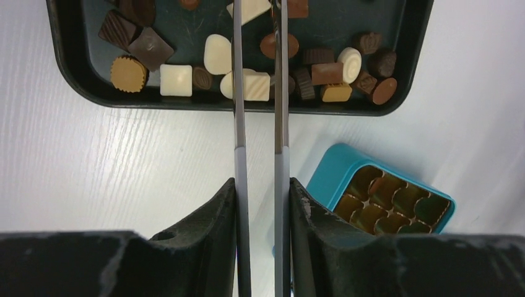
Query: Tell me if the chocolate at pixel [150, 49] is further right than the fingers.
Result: no
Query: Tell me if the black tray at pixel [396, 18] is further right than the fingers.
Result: yes
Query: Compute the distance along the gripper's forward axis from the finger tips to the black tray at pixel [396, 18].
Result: 21.8 cm
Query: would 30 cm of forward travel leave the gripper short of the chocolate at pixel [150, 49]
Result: no
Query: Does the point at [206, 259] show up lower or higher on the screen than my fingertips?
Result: lower
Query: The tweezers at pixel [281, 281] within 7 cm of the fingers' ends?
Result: yes
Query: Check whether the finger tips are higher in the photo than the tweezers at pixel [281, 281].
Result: yes
